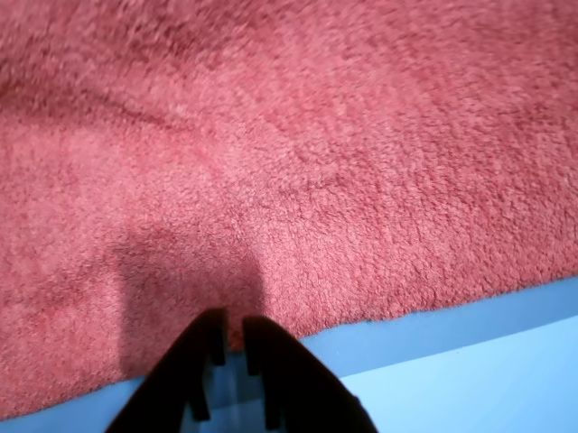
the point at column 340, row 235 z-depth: 11.2 centimeters
